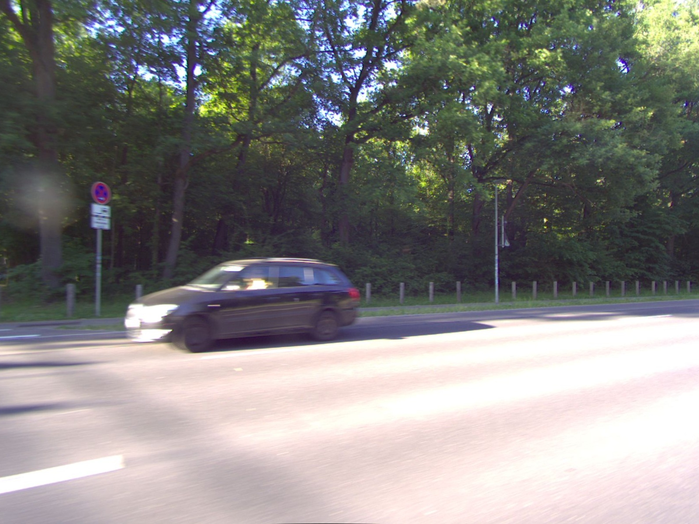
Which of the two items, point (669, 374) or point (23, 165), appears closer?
point (669, 374)

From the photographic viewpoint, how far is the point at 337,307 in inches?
325

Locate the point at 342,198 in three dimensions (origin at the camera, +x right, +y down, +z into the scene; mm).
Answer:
(-339, -2983, 21034)

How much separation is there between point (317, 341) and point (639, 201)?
125 feet

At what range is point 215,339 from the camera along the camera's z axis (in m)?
7.61

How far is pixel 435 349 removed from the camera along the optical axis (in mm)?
7394

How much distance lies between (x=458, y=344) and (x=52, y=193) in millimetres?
13809

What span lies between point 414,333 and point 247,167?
19.6 metres

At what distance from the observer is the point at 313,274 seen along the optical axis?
8465mm

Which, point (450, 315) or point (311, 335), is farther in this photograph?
point (450, 315)

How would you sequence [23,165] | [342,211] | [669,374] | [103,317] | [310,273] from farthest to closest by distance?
[342,211]
[23,165]
[103,317]
[310,273]
[669,374]

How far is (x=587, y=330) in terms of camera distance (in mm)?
9944

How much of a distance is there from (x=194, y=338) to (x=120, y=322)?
2.83m

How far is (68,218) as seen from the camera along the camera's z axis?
70.1 feet

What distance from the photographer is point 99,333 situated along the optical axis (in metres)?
7.83

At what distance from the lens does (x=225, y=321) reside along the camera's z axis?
7.06 metres

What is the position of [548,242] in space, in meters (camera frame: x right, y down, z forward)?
(13.22, -1.24, 29.28)

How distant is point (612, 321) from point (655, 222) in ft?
81.0

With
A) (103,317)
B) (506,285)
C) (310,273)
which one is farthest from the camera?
(506,285)

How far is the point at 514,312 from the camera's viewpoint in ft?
41.5

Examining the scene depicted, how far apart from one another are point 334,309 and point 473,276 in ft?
65.4

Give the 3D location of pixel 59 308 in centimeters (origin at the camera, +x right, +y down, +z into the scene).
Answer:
(-856, 132, 1228)

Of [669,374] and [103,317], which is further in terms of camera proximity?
[103,317]
